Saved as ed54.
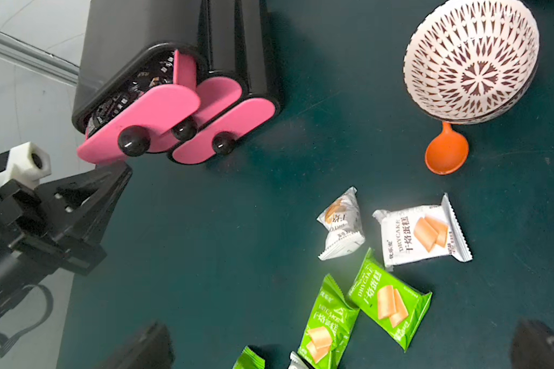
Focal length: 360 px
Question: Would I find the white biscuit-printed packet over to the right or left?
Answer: Right.

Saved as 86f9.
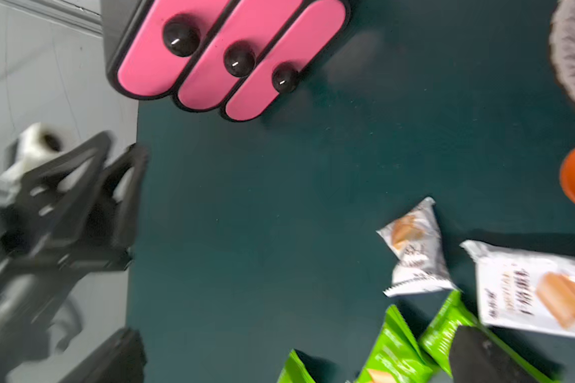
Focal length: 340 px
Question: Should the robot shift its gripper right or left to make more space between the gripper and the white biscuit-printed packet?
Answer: Left.

